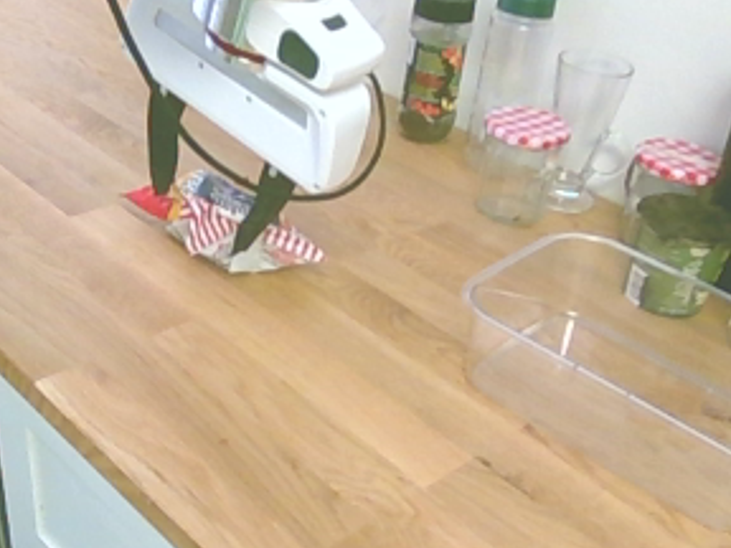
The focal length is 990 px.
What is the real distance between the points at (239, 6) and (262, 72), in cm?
5.1
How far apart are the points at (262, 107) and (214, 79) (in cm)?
4.4
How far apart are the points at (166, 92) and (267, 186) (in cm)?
10.7
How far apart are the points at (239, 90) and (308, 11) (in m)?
0.078
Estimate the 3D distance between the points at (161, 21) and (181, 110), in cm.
6.6
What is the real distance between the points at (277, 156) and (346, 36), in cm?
9.3
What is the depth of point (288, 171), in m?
0.681
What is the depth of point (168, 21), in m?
0.690
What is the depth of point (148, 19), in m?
0.697
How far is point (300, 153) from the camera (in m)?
0.667
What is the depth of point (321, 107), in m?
0.632
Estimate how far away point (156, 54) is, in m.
0.707
